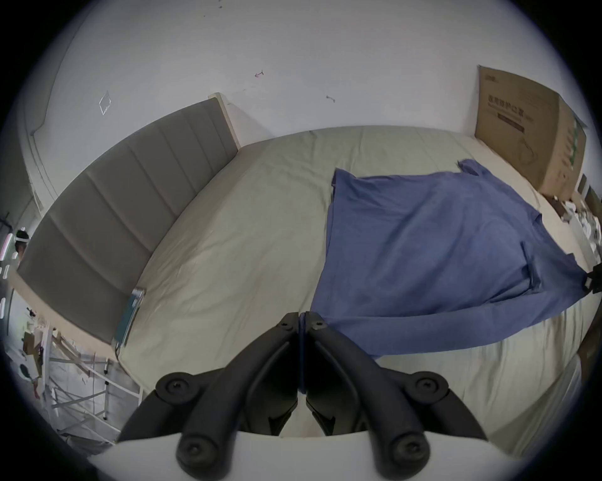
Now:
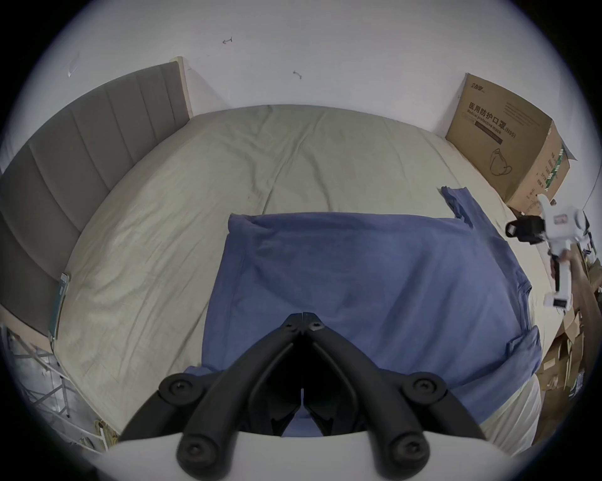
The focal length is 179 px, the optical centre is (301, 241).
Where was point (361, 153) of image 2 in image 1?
[405, 169]
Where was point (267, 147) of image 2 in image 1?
[325, 173]
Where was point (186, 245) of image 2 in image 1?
[277, 258]
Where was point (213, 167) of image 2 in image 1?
[282, 193]
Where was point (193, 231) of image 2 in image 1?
[282, 247]
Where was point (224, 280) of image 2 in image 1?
[317, 281]
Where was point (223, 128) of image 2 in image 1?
[277, 157]
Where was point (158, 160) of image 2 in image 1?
[223, 189]
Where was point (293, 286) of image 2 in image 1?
[373, 281]
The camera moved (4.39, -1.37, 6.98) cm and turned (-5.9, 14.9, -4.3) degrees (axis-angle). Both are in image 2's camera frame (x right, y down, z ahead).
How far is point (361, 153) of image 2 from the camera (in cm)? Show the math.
In image 1: (405, 169)
Lens distortion: too large to triangulate
Depth by eye ≈ 40.2 cm
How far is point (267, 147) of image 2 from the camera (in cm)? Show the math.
In image 1: (325, 173)
Lens distortion: too large to triangulate
Depth by eye ≈ 39.7 cm
